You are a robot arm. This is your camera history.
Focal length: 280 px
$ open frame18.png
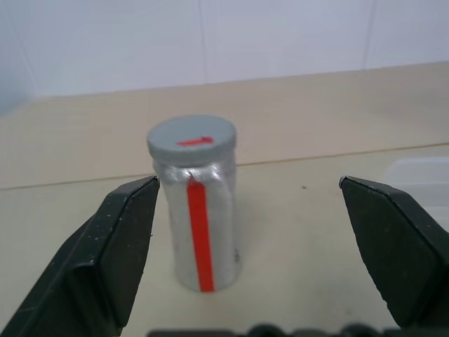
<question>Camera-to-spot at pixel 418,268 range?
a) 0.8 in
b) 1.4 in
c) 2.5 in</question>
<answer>c) 2.5 in</answer>
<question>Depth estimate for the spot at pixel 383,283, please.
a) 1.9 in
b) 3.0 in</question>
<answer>b) 3.0 in</answer>
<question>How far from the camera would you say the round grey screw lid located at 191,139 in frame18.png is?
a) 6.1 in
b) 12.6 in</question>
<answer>a) 6.1 in</answer>
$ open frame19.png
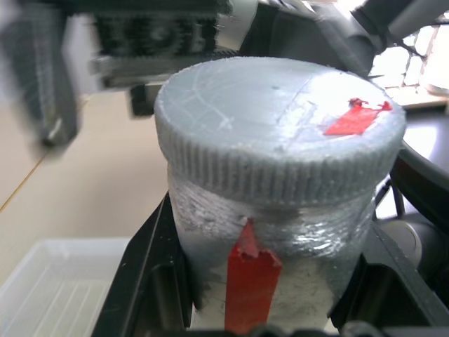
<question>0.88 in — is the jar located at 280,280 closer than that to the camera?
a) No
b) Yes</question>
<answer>a) No</answer>
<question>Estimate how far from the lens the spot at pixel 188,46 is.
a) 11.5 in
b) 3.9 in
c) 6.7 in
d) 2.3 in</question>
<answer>b) 3.9 in</answer>
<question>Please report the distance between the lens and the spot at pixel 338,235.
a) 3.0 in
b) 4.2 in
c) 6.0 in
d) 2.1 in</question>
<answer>d) 2.1 in</answer>
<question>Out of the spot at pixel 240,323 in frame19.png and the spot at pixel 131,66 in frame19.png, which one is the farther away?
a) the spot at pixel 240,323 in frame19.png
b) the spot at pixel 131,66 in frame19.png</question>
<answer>b) the spot at pixel 131,66 in frame19.png</answer>
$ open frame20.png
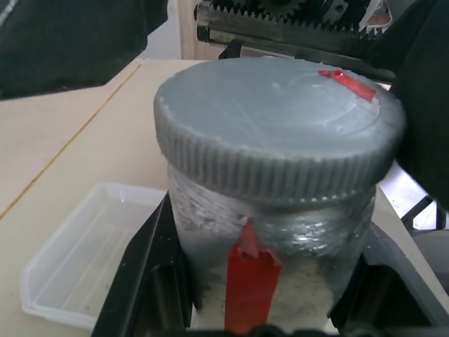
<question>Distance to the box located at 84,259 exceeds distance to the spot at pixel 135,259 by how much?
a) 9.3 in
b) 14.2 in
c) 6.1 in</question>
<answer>c) 6.1 in</answer>
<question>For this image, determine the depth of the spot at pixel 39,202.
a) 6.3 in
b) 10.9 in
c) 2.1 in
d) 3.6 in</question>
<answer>b) 10.9 in</answer>
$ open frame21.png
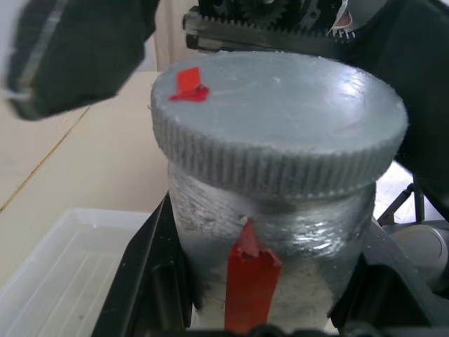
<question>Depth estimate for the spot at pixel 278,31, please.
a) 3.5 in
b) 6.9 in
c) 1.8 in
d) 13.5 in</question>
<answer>a) 3.5 in</answer>
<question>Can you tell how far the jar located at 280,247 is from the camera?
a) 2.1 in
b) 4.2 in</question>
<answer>a) 2.1 in</answer>
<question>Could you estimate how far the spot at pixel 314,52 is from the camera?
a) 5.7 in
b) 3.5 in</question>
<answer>b) 3.5 in</answer>
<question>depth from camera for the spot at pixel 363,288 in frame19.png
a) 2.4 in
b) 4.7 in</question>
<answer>a) 2.4 in</answer>
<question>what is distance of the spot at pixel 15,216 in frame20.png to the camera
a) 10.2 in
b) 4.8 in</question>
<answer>a) 10.2 in</answer>
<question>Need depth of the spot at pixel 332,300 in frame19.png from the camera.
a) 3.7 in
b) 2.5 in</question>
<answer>b) 2.5 in</answer>
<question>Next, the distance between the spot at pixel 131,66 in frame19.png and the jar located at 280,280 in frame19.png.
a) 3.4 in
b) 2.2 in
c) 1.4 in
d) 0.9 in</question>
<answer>a) 3.4 in</answer>
